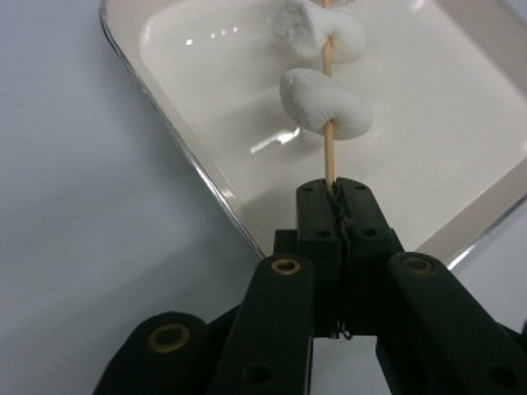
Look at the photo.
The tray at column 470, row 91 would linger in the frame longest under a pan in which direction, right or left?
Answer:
Right.
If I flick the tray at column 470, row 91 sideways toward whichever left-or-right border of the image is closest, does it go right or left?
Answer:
Right.
